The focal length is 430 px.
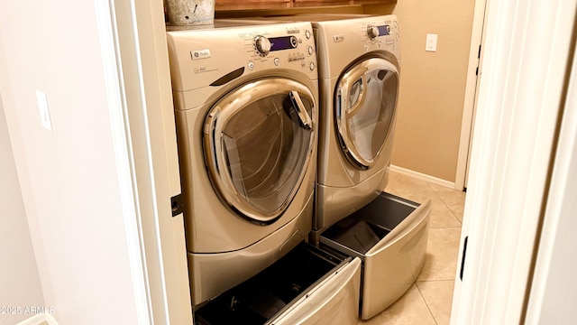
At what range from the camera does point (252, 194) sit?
1508mm

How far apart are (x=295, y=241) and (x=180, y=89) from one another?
86 cm

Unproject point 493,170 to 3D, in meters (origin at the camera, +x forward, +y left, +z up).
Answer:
(0.55, -0.26, -0.01)

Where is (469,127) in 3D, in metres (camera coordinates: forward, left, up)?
(2.97, -1.25, 0.24)

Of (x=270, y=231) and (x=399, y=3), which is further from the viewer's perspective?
(x=399, y=3)

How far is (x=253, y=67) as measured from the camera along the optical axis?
136 cm

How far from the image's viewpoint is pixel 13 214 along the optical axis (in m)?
1.74

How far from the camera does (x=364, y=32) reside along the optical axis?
71.1 inches

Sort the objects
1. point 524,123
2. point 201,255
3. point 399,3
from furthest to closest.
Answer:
point 399,3 > point 201,255 > point 524,123

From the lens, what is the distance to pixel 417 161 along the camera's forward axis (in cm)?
334

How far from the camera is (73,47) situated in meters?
1.02

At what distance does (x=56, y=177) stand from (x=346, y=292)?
108 centimetres

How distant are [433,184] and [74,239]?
8.54ft

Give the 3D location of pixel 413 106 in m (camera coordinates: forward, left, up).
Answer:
(3.22, -0.94, 0.42)

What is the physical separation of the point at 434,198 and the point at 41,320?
2483 mm

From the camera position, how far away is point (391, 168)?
11.6 feet

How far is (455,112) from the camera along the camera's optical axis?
119 inches

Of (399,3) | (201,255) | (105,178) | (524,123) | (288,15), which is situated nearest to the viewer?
(524,123)

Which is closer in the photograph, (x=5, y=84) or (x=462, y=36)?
(x=5, y=84)

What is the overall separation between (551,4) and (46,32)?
3.76ft

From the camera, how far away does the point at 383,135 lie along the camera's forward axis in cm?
212

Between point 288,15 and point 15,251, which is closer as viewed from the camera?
point 15,251

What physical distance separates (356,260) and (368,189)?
0.51m
